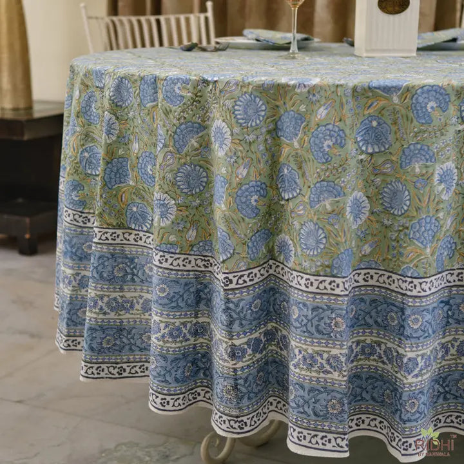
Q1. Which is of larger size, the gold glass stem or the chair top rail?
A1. chair top rail

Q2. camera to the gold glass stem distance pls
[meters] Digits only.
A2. 2.32

